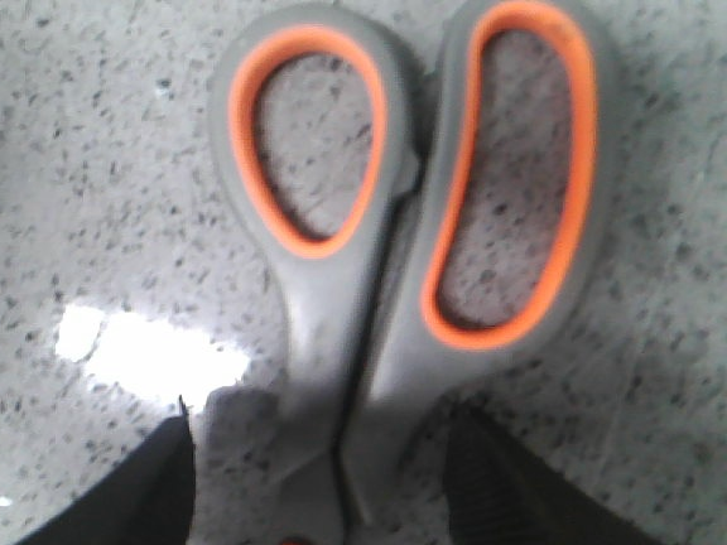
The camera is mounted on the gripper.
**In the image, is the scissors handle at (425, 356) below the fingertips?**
no

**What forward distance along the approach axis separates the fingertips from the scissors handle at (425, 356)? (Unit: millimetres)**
7

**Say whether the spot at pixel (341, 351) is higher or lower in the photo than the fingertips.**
higher

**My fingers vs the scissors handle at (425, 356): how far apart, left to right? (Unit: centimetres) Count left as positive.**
-1.8

